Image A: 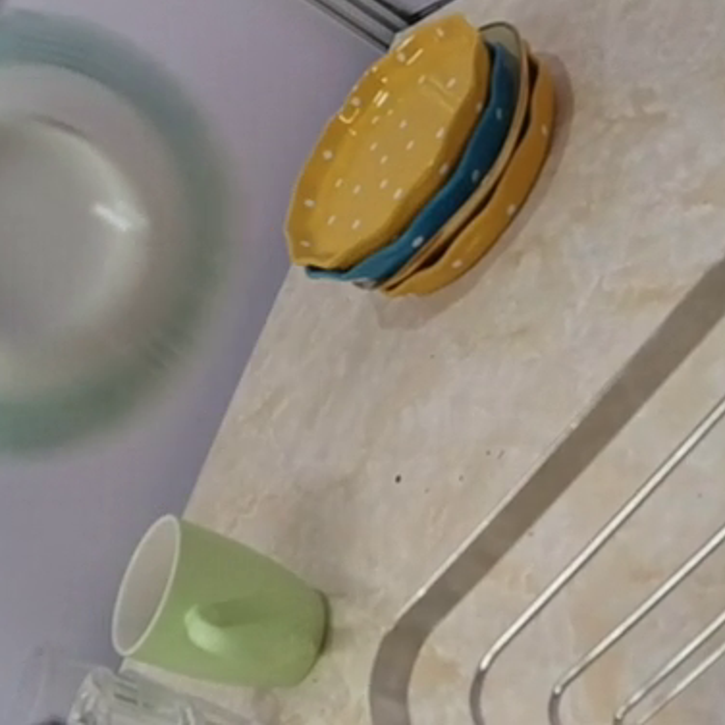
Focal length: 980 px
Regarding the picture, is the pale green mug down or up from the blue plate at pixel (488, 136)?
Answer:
down
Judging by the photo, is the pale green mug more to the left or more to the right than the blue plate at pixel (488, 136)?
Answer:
left
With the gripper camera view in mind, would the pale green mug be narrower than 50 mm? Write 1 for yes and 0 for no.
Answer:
0
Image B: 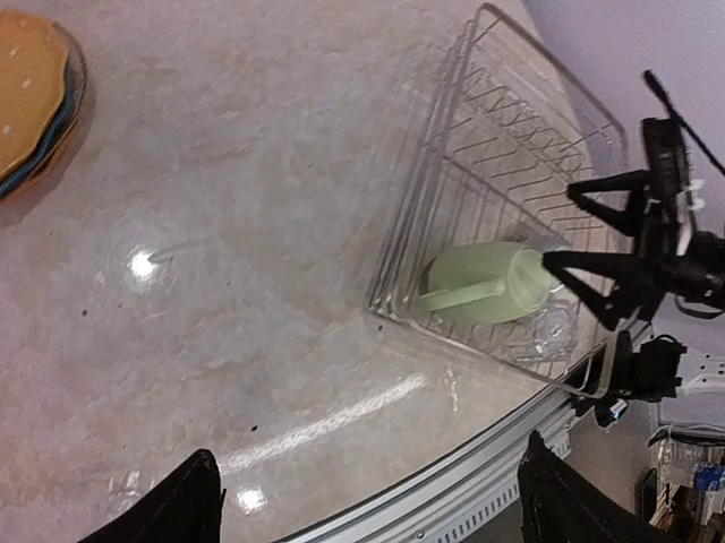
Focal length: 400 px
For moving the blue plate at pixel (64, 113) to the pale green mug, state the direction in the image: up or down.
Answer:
down
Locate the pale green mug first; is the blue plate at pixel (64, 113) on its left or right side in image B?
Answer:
left
